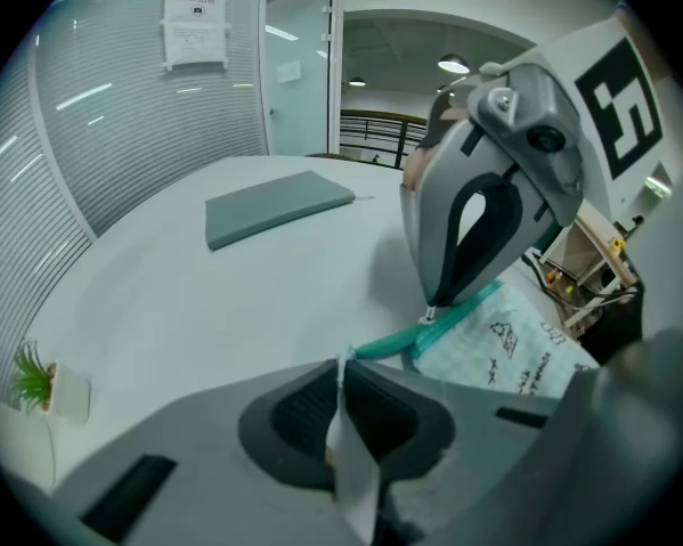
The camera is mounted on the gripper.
Query: distance from camera to the point at x=234, y=205 (inches)?
Result: 9.1 inches
Query: What's the camera's distance to the point at x=228, y=234 (inches)?
Result: 7.2 inches
Query: What is the distance between the camera and the point at x=427, y=366 (inches)?
Result: 3.5 inches
Query: Say the depth of the point at x=357, y=205. (Unit: inches)
Result: 10.1 inches
Query: What's the camera's distance to the point at x=449, y=171 (inches)?
Result: 2.7 inches
Query: Which is closer to the camera if you compare the point at x=302, y=239 and the point at x=317, y=189?
Result: the point at x=302, y=239
Query: Quick check: how far is the point at x=302, y=239 from the point at x=357, y=205 (inches)?
Result: 4.5 inches
